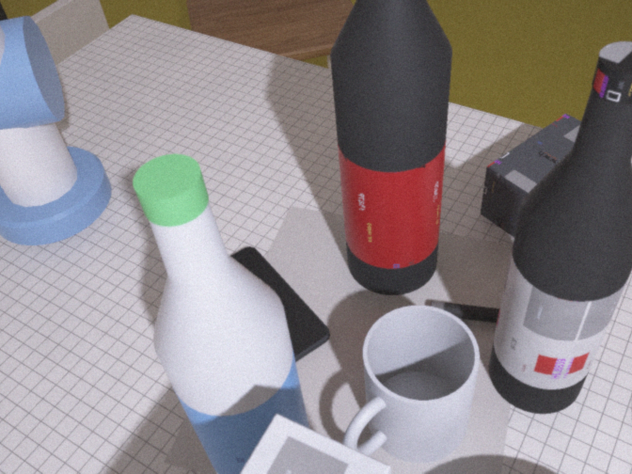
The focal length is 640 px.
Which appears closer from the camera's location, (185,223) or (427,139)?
(185,223)

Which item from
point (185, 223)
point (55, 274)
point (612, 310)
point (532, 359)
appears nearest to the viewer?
point (185, 223)

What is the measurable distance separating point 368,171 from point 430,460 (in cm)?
22.7

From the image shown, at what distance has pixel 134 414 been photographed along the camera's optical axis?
0.545 meters

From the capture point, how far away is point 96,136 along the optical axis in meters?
0.815

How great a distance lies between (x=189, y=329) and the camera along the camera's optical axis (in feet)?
1.086

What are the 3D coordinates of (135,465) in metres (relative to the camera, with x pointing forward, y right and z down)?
(0.514, -0.143, 0.182)

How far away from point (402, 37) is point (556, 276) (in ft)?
0.603

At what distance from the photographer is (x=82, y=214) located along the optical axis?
2.254ft

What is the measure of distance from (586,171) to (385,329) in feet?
0.635

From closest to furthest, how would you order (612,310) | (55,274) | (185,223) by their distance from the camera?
(185,223) < (612,310) < (55,274)

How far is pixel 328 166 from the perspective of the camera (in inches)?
28.99

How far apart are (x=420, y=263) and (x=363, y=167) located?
12.8cm

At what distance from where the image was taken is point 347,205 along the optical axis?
0.550 m

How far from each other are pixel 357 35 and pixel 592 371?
33.7 centimetres

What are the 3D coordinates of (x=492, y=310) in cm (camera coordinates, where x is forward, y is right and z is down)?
(56.5, 15.7, 6.5)

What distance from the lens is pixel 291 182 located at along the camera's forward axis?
724mm

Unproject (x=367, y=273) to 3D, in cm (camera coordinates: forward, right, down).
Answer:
(59.2, 4.8, 3.3)

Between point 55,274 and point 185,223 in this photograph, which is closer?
point 185,223

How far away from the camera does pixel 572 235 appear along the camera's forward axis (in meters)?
0.371

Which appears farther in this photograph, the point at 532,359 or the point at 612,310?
the point at 532,359

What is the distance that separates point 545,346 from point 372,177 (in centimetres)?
17.8

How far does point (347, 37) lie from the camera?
441mm
